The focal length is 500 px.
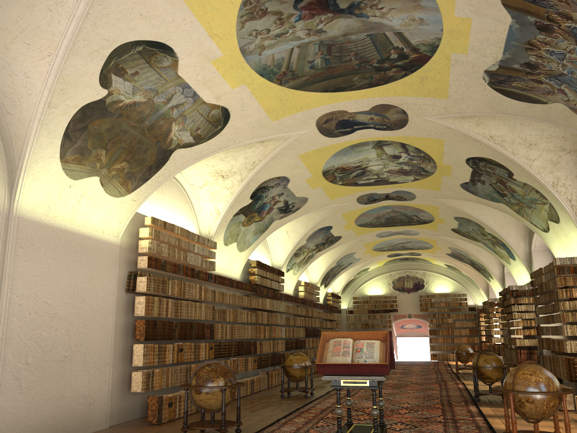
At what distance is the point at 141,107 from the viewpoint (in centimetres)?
993

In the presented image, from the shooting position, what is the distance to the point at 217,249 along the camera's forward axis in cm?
1667

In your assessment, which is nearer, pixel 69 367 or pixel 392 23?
pixel 392 23

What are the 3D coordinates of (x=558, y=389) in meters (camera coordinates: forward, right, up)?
(8.12, 4.38, -2.64)

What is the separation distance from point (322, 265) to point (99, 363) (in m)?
20.7

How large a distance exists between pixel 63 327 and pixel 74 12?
227 inches

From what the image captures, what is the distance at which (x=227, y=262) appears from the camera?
700 inches

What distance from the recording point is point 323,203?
20070 millimetres

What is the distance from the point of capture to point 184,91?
10.2 metres

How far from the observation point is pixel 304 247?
24.3 metres

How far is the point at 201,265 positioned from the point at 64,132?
6.44 metres

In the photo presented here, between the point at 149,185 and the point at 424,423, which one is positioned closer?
the point at 424,423

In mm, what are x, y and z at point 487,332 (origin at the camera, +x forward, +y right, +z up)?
(29661, 11792, -6281)

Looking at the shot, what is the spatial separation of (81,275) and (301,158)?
7500mm

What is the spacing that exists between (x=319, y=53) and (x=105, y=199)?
5513mm

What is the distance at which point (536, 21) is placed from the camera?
789 centimetres

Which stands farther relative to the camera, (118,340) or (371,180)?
(371,180)

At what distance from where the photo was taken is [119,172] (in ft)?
35.5

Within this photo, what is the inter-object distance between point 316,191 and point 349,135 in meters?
4.46

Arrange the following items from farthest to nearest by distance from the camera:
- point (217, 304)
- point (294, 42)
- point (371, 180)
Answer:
point (371, 180) → point (217, 304) → point (294, 42)

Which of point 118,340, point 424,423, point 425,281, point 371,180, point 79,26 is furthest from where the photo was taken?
point 425,281

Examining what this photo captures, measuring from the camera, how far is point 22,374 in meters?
8.68

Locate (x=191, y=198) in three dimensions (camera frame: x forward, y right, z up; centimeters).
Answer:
(1567, -303, 87)
